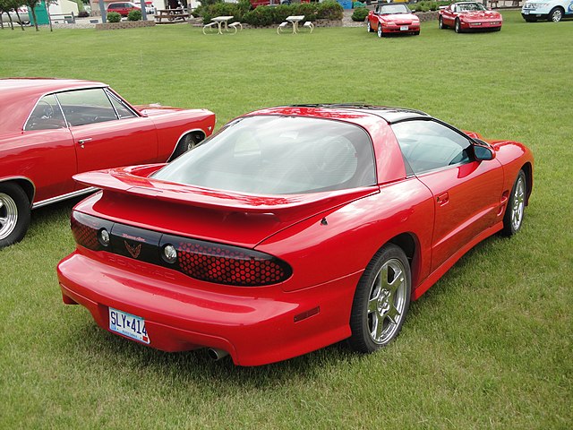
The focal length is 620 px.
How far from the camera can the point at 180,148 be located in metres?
7.60

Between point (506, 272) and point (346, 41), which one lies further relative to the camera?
point (346, 41)

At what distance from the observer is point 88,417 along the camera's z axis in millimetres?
3010

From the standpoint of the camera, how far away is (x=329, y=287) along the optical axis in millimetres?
3195

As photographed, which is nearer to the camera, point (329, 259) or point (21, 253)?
point (329, 259)

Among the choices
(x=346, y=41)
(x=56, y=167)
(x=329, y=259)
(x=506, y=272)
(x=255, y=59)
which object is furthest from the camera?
(x=346, y=41)

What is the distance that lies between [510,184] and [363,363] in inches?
100

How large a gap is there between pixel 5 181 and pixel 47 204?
582 millimetres

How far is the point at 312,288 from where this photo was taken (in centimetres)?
312

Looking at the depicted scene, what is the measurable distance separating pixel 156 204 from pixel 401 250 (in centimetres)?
145

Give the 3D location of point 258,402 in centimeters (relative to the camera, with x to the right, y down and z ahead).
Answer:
(-14, 94, 314)

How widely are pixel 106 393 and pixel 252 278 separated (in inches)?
39.6

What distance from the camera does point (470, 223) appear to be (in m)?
4.61

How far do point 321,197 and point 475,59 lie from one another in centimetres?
1594

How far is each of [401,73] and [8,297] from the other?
13.1m

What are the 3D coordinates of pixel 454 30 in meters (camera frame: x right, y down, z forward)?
(7.16, -7.88, 26.59)

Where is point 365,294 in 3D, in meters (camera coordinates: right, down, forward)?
(0.43, 0.43, 3.39)

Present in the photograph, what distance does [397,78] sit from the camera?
15.2 meters

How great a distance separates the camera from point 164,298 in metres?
3.13

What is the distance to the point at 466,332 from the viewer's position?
3820mm

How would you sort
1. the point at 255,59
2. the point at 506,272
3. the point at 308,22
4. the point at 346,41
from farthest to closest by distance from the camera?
1. the point at 308,22
2. the point at 346,41
3. the point at 255,59
4. the point at 506,272

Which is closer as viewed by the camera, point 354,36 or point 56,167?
point 56,167

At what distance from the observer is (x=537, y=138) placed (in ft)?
30.1
